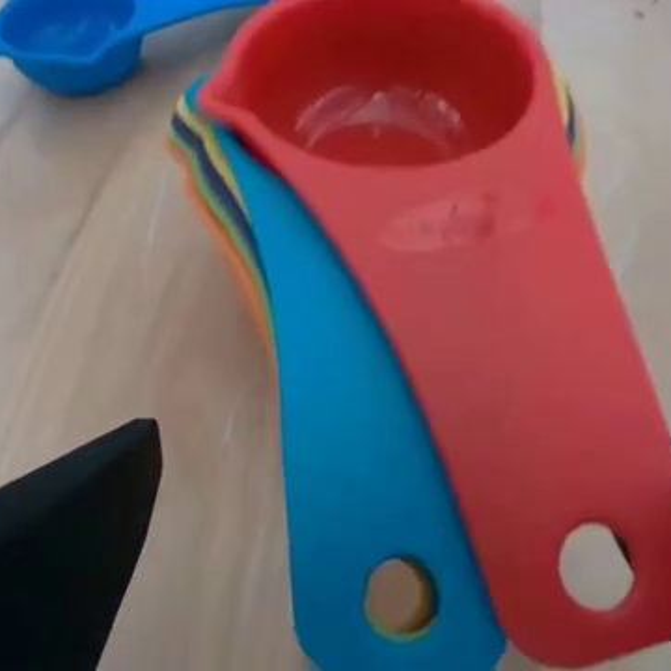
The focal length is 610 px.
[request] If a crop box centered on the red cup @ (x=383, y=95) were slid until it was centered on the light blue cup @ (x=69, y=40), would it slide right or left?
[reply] Left.
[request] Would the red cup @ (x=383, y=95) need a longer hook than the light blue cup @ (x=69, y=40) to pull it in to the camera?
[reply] No.
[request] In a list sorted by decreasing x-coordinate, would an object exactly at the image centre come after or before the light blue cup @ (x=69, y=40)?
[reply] Before.
